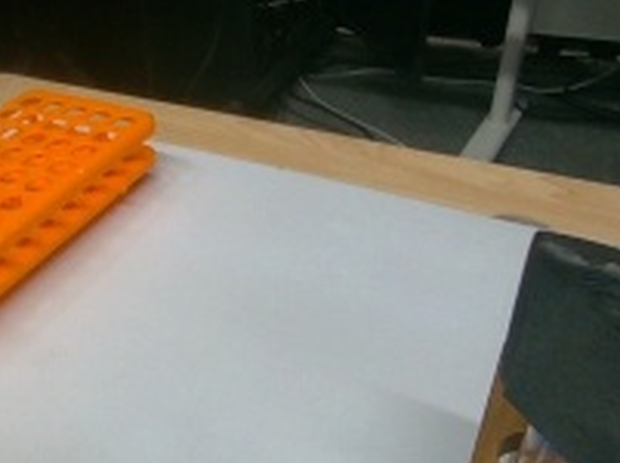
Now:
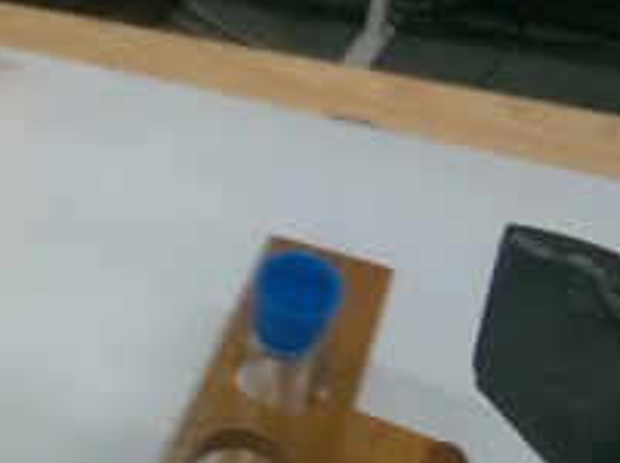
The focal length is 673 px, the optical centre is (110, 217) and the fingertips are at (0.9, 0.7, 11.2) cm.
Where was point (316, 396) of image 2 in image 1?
out of view
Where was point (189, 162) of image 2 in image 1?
[371, 260]
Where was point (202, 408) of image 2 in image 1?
out of view
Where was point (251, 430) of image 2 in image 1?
out of view
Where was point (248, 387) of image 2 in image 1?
out of view
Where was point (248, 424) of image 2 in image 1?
out of view
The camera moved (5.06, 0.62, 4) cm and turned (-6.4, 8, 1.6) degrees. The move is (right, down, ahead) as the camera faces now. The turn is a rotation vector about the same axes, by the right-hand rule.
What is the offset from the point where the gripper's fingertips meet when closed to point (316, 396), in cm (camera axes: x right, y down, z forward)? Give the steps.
In image 1: out of view, so can't triangulate
Estimated depth ≈ 15.2 cm
Right of the camera = (x - centre x) · depth / focal length = (316 - 110) · 15.2 / 673 = 4.7 cm
Down from the camera = (y - centre y) · depth / focal length = (396 - 217) · 15.2 / 673 = 4.0 cm
Offset = (right, down, depth) - fingertips = (4.7, 4.0, 15.2) - (0.9, 0.7, 11.2) = (3.8, 3.3, 4.0) cm
Between the fingers? no
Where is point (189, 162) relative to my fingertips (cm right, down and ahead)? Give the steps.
In image 1: (371, 260)
Lens distortion: small
Corrected for the turn = (371, 260) rotated by (6.4, -8, -1.6) degrees = (268, 179)
Disparity in x = 268 - 189 = 79 px
Pixels from centre = 268 - 110 = 158 px
Depth = (focal length · move right - pixels from centre · move ahead) / disparity = (673 · 5.06 - 158 · 4) / 79 = (3405.38 - 632) / 79 = 2773.38 / 79 = 35.1 cm
Right of the camera = (x - centre x) · depth / focal length = (189 - 110) · 35.1 / 673 = 4.1 cm
Down from the camera = (y - centre y) · depth / focal length = (162 - 217) · 35.1 / 673 = -2.9 cm
Offset = (right, down, depth) - fingertips = (4.1, -2.9, 35.1) - (0.9, 0.7, 11.2) = (3.2, -3.6, 23.9) cm
Between the fingers? no
